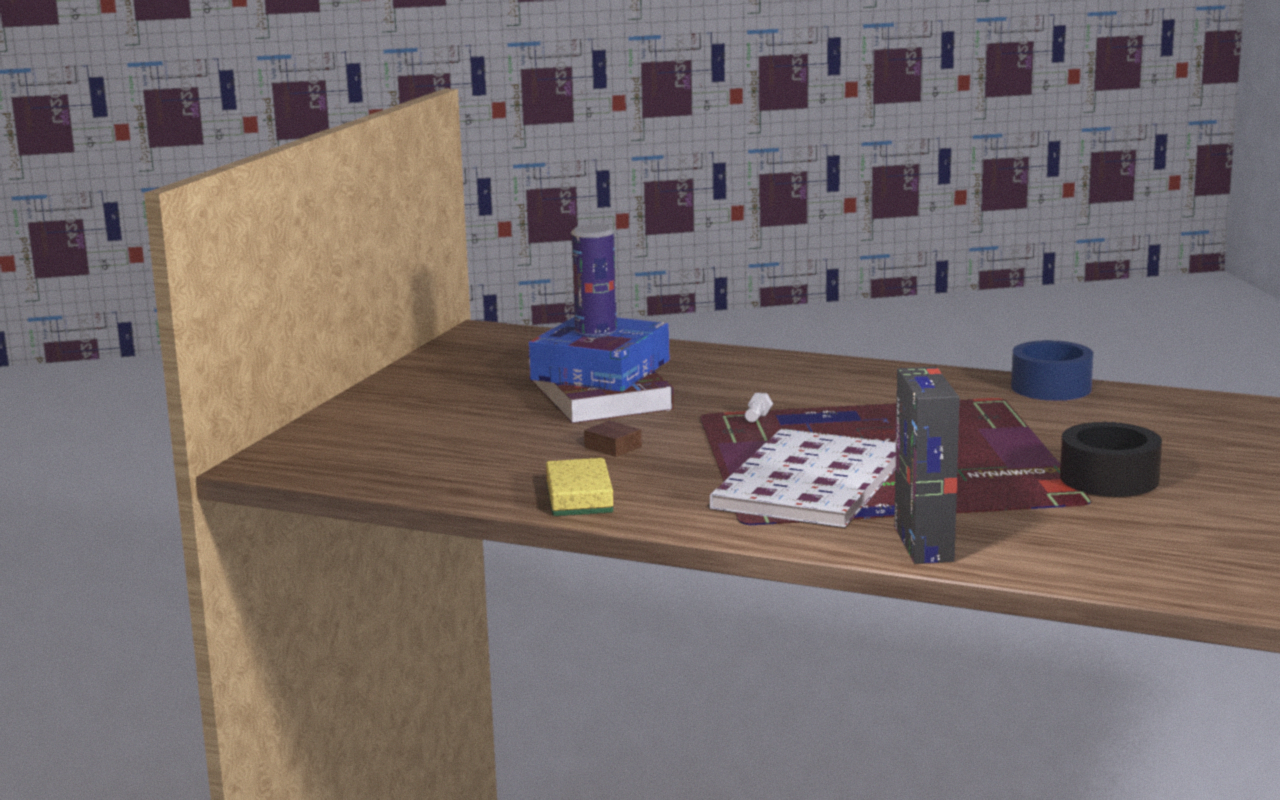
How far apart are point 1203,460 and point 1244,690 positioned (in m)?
1.413

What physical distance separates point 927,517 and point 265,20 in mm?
3848

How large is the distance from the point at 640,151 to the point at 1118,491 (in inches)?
145.88

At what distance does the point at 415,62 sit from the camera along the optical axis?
5.428 meters

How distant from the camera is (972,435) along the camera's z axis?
225.4 cm

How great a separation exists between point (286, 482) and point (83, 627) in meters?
1.810

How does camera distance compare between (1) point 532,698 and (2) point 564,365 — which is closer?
(2) point 564,365

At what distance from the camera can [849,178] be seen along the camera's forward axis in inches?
227.67

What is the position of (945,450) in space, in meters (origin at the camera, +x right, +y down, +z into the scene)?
(0.299, 0.049, 1.873)

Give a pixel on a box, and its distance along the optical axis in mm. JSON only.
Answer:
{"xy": [600, 355], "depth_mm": 2348}

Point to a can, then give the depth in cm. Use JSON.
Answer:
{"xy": [594, 280], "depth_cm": 236.9}

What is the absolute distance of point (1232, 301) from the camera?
18.988 ft

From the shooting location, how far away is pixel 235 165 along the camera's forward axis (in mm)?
2216

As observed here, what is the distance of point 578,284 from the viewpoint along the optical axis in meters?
2.379

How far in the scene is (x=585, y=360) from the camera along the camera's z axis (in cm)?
235.9

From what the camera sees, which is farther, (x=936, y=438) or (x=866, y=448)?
(x=866, y=448)

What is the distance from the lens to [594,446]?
2.242 meters

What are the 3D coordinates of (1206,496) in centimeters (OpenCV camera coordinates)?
(60.9, 10.4, 206.1)

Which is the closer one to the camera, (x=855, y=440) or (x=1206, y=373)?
(x=855, y=440)
